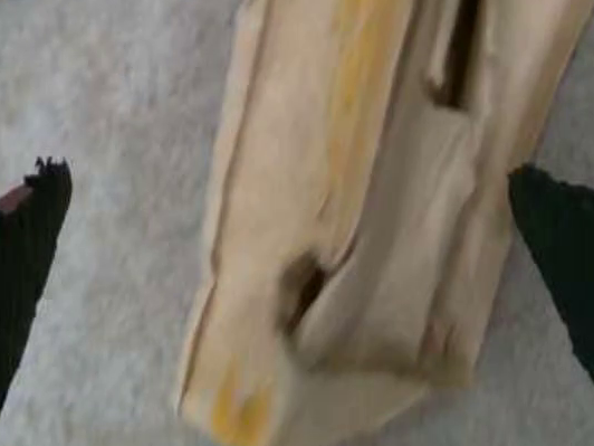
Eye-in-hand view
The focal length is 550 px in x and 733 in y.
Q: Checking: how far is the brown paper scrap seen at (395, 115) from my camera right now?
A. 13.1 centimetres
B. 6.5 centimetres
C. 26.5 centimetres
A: A. 13.1 centimetres
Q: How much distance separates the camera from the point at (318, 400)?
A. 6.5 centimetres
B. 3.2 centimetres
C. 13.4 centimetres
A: C. 13.4 centimetres
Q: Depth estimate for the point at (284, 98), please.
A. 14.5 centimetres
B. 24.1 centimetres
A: A. 14.5 centimetres
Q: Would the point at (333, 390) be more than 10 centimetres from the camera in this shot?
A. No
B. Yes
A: B. Yes
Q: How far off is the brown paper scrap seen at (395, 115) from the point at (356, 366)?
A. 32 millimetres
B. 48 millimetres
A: B. 48 millimetres
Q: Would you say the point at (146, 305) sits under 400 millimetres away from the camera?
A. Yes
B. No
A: A. Yes
